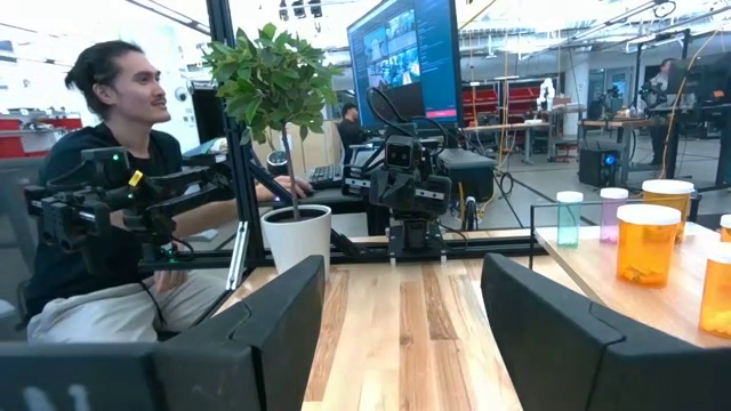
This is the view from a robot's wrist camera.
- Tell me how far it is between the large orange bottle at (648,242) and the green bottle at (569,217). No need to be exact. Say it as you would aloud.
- One hundred fifteen millimetres
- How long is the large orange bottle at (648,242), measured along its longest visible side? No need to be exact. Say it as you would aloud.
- Seventy-three millimetres
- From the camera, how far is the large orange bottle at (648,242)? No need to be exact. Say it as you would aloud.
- Three hundred fifteen millimetres
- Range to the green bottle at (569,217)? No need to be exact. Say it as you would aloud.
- Four hundred twenty-eight millimetres
